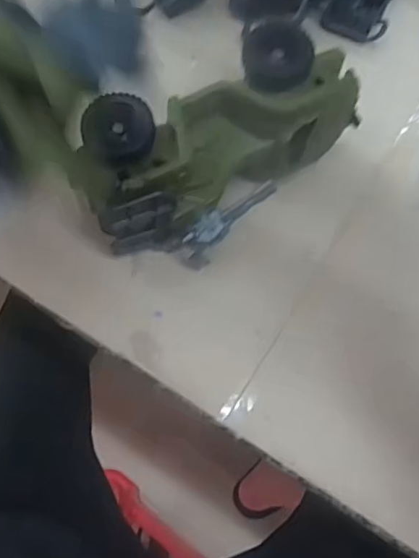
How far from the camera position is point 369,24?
43.6cm

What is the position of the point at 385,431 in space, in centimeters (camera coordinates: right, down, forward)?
(11.6, 10.6, 35.9)

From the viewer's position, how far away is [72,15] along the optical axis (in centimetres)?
18.8

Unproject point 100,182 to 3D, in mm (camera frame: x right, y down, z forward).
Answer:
(-69, -57, 318)

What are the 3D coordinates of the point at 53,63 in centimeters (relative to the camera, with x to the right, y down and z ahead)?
(-5.7, -7.5, 18.6)

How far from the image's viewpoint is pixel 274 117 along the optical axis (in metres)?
0.33

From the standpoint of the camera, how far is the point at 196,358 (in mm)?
355

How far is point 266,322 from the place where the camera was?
37.1cm

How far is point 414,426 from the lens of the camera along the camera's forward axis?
35.7 centimetres

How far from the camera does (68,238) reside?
35.4 centimetres

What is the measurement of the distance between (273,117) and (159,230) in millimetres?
98

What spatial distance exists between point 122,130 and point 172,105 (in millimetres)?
35

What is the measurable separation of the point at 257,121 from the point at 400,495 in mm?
262

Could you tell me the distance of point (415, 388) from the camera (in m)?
0.36

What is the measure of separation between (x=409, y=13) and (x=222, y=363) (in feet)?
1.09

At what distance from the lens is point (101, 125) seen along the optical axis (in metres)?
0.31
